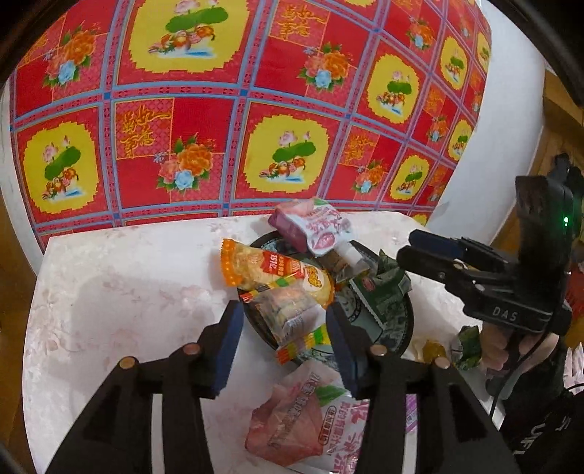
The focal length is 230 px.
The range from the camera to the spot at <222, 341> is eight centimetres.
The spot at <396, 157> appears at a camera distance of thirty-five centimetres.
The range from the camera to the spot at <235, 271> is seventeen centimetres.
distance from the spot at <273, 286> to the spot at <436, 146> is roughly forty-seven centimetres
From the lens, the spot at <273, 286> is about sixteen centimetres away.
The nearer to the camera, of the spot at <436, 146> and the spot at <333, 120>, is the spot at <333, 120>.
